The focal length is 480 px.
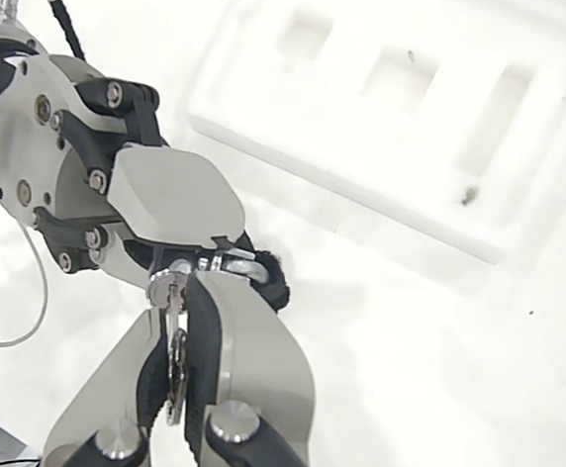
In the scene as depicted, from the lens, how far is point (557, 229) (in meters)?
0.446

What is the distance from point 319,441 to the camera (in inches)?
16.61

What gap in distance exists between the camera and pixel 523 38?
0.445m

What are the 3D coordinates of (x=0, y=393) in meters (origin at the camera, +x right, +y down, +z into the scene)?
(-0.302, 0.168, 0.443)

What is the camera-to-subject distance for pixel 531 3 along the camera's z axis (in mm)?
448

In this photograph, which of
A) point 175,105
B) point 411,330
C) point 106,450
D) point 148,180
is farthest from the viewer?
point 175,105

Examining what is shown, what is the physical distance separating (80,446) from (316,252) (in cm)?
38.8

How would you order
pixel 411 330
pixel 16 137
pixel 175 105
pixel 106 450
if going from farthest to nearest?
pixel 175 105, pixel 411 330, pixel 16 137, pixel 106 450

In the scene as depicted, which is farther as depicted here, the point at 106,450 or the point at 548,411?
the point at 548,411

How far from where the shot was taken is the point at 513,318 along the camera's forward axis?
43.4 centimetres

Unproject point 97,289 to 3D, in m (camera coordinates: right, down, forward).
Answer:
(-0.192, 0.056, 0.460)

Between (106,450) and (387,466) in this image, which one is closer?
(106,450)

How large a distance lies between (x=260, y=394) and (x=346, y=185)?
0.357 metres

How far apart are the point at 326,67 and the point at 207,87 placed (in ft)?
0.351

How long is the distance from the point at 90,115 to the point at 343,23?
334mm

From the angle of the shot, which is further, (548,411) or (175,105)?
(175,105)

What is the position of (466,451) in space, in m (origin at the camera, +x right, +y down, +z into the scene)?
(0.158, 0.188, 0.414)

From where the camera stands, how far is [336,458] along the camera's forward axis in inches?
16.44

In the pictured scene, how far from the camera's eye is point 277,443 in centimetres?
7.5

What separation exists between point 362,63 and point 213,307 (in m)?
0.399

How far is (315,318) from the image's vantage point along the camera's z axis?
1.458 ft

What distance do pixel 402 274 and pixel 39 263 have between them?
0.363m

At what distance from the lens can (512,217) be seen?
1.354ft
